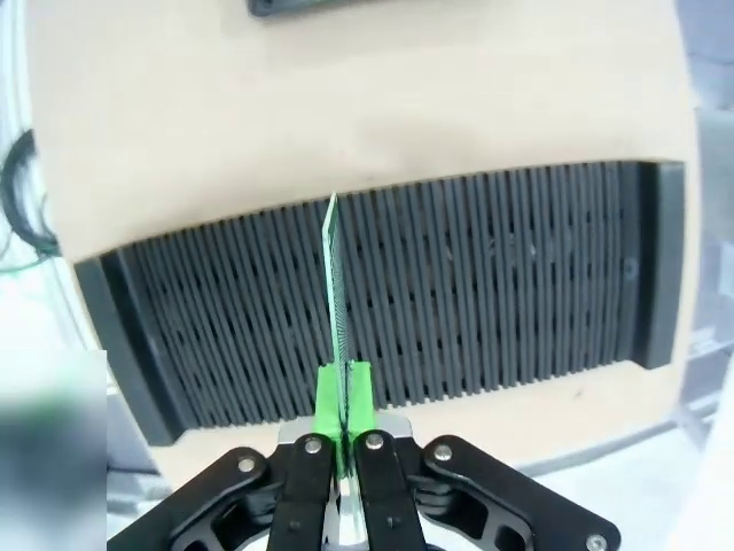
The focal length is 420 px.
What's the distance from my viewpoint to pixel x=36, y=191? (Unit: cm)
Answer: Looks like 33.8 centimetres.
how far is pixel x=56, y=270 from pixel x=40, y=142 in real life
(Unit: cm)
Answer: Just about 15.2 centimetres.
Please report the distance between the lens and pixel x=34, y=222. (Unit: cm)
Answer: The camera is 34.9 centimetres from pixel x=34, y=222.
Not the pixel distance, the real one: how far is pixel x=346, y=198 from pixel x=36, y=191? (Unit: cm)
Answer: About 35.0 centimetres.
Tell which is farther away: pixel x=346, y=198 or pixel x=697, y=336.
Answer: That would be pixel x=697, y=336.
